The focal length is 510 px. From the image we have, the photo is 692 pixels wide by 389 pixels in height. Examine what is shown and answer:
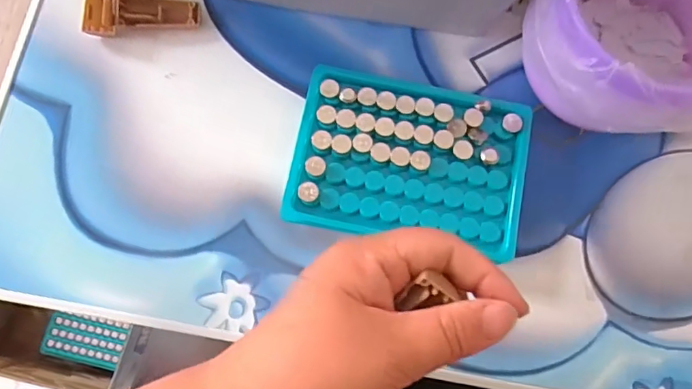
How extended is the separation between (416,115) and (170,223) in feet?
0.523

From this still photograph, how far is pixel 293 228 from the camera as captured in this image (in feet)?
0.979

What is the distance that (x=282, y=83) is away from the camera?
32.3 centimetres

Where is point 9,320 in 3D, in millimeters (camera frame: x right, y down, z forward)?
(-494, 185, 751)

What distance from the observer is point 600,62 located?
239 mm

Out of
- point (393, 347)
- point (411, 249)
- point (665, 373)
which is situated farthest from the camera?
point (665, 373)

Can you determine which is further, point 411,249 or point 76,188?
point 76,188

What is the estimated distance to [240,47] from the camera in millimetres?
329

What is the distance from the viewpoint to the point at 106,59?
32.4 cm

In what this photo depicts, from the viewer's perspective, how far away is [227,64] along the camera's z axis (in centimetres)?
32.7

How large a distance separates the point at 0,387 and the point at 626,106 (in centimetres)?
76.6

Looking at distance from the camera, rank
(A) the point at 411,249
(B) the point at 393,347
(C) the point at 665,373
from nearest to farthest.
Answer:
(B) the point at 393,347
(A) the point at 411,249
(C) the point at 665,373

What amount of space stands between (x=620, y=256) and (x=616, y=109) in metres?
0.101

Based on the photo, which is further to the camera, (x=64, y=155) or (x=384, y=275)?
(x=64, y=155)

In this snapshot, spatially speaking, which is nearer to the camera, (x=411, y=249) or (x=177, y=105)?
(x=411, y=249)

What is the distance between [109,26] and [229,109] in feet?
0.300

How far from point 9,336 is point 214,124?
2.153 feet

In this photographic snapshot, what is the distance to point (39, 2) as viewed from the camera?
0.332 metres

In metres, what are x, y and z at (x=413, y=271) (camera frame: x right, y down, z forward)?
(0.027, 0.032, 0.209)

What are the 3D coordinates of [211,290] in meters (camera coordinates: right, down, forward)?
(-0.077, 0.055, 0.294)

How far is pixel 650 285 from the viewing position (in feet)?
0.994

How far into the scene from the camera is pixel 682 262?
30.6 cm

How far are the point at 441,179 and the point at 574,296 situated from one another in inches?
4.11
